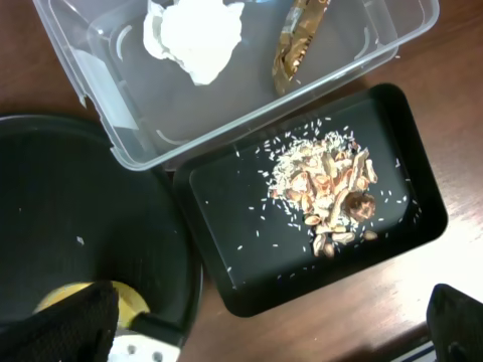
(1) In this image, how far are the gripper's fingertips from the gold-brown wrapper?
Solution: Roughly 321 millimeters.
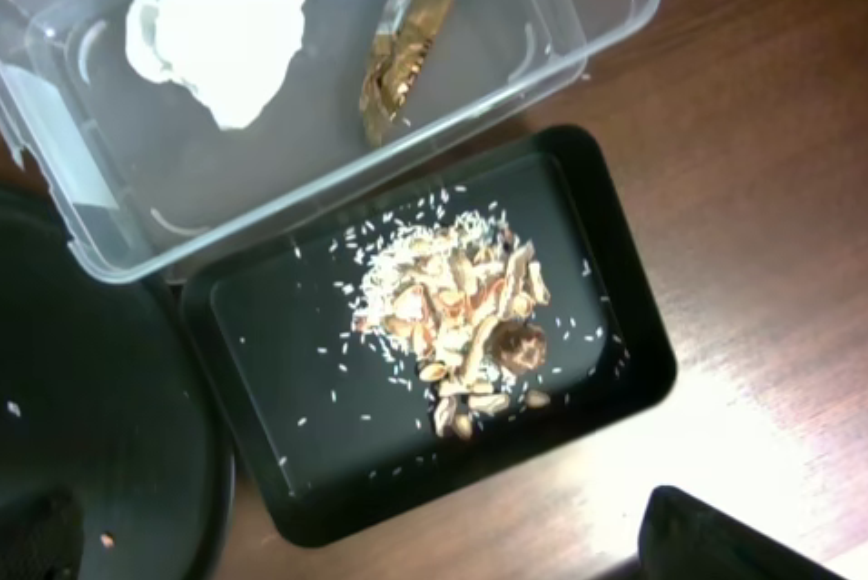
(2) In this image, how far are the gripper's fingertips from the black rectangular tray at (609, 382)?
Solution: Roughly 354 millimeters.
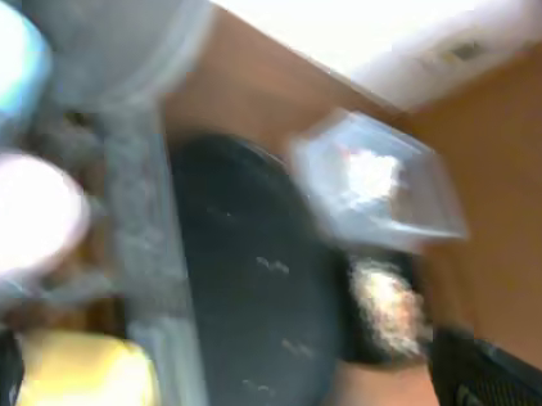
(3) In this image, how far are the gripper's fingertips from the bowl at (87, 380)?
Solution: Roughly 216 millimeters.
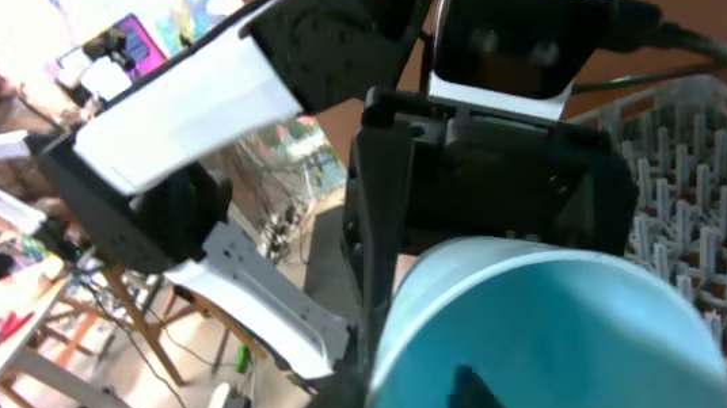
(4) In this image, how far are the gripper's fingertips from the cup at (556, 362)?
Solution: Roughly 62 millimeters.
